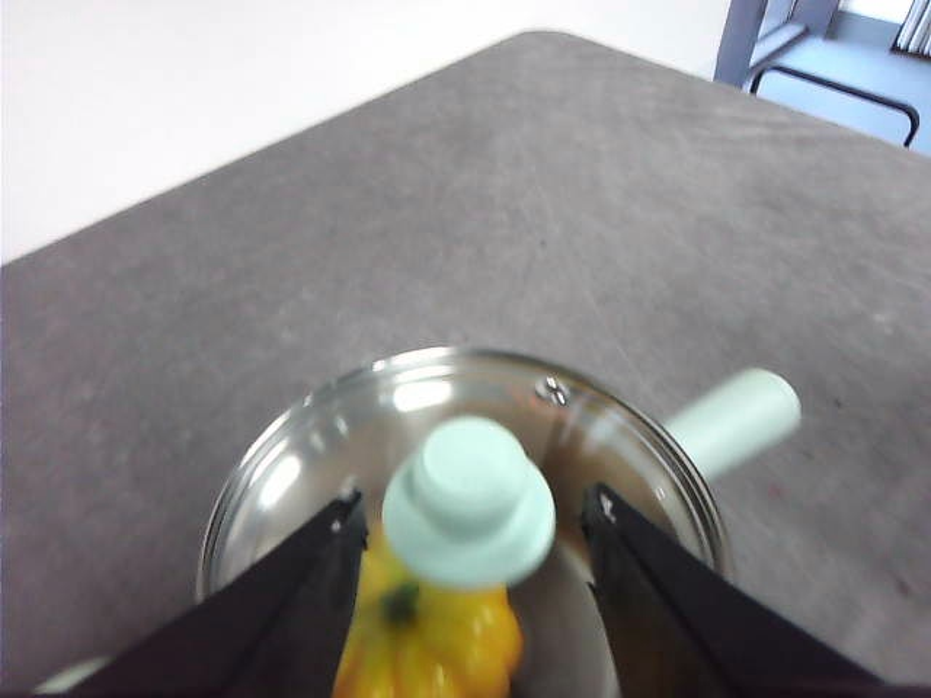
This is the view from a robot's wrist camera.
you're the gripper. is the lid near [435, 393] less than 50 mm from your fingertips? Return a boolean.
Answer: false
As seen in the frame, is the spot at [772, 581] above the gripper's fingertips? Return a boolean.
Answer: false
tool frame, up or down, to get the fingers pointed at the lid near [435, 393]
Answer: down
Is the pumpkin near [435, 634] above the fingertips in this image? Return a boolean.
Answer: false
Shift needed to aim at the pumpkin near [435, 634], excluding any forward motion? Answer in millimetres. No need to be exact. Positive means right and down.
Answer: -14, 95
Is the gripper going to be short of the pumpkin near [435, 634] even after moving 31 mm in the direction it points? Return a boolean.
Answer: true
